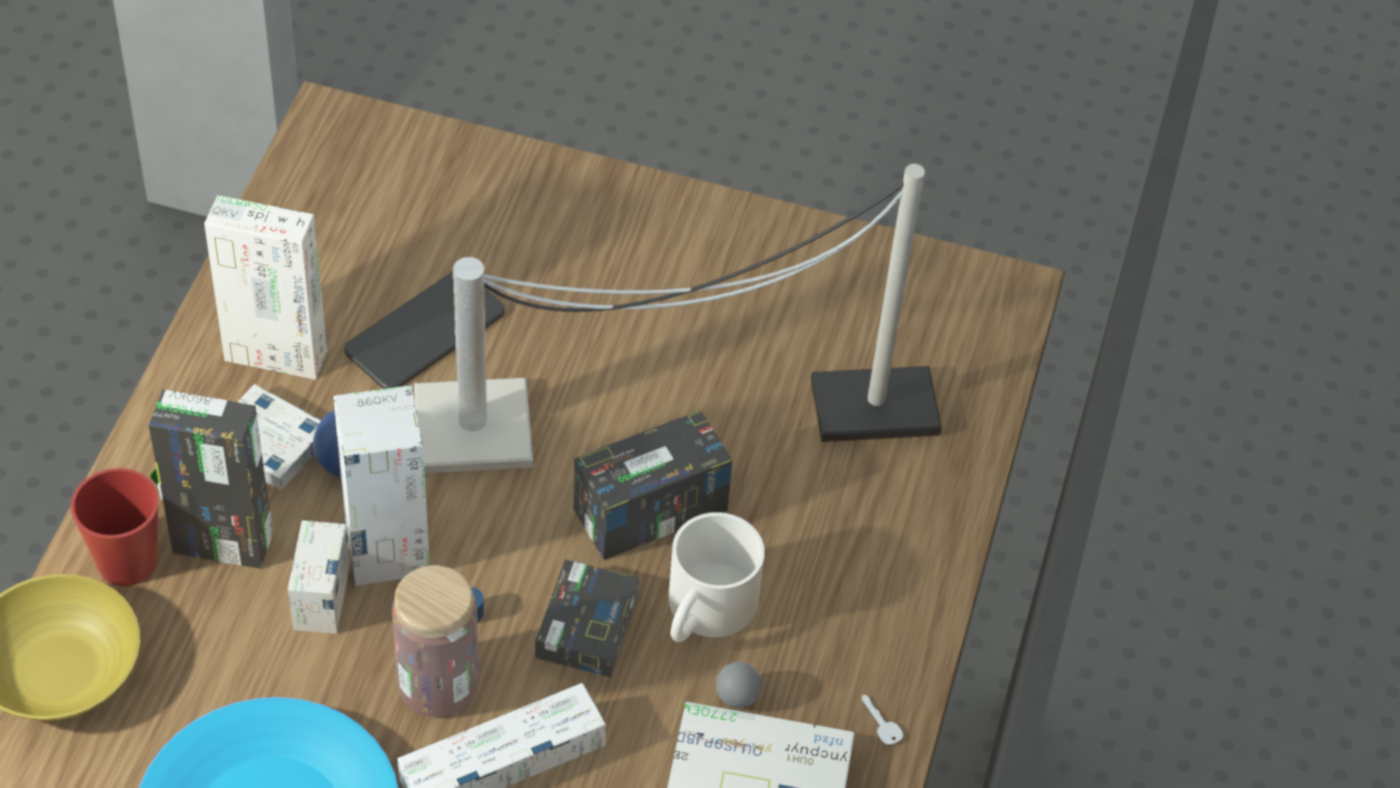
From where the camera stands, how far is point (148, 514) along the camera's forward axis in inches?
92.11

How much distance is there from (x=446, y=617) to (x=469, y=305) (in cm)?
29.6

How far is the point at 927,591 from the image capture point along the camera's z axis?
2.389m

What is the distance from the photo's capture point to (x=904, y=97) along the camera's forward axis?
12.756 ft

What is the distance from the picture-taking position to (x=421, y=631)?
2.175 metres

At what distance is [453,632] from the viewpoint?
2.184 metres

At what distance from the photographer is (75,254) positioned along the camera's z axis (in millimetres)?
3619

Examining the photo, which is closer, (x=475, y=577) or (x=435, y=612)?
(x=435, y=612)

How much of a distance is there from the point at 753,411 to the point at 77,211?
1.507 meters

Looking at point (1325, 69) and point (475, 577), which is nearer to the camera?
point (475, 577)

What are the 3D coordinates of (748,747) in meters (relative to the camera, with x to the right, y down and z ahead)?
(0.042, 0.304, 2.255)

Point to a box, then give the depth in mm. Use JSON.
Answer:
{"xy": [651, 484], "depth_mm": 2348}

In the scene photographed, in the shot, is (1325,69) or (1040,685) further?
(1325,69)

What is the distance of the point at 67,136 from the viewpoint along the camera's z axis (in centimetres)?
375.4

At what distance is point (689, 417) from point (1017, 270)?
0.431 metres

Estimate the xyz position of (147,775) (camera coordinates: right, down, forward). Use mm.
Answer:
(-465, 321, 2204)

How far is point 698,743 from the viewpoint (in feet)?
7.397

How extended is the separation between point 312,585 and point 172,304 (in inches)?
54.22
